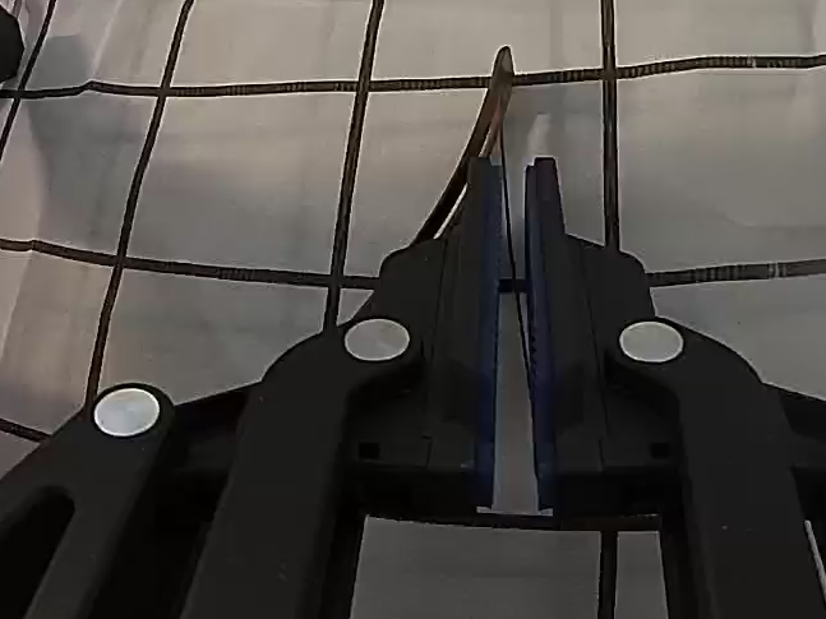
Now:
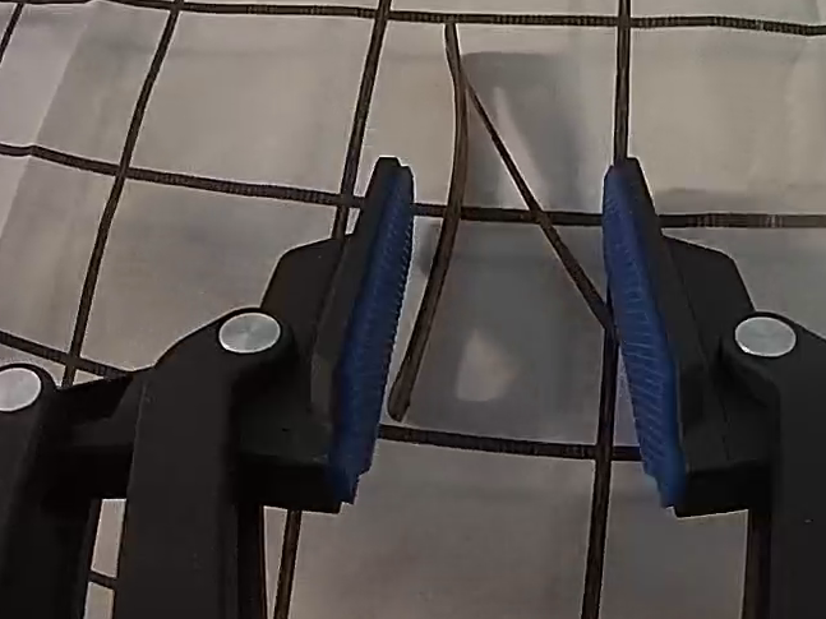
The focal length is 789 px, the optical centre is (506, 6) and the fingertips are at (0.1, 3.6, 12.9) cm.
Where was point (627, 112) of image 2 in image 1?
[616, 169]
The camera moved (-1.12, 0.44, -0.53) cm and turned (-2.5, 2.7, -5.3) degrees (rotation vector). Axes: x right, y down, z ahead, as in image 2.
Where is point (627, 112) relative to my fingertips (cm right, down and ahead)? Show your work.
Same point in image 1: (616, 169)
Lens distortion: small
Without the rotation = (616, 169) rotated by (2.5, -2.7, 5.3) degrees = (564, 140)
Parallax in x = 564 - 627 = -63 px
Pixels from centre = 564 - 506 = 58 px
Depth = (focal length · move right - pixels from centre · move ahead) / parallax = (789 · (-1.12) - 58 · (-0.53)) / (-63) = (-883.68 - (-30.74)) / (-63) = -852.94 / (-63) = 13.5 cm
Right of the camera = (x - centre x) · depth / focal length = (627 - 506) · 13.5 / 789 = 2.1 cm
Down from the camera = (y - centre y) · depth / focal length = (112 - 6) · 13.5 / 789 = 1.8 cm
From the fingertips = (right, down, depth) - fingertips = (2.1, 1.8, 13.5) - (0.1, 3.6, 12.9) = (2.0, -1.8, 0.6) cm
Between the fingers? maybe
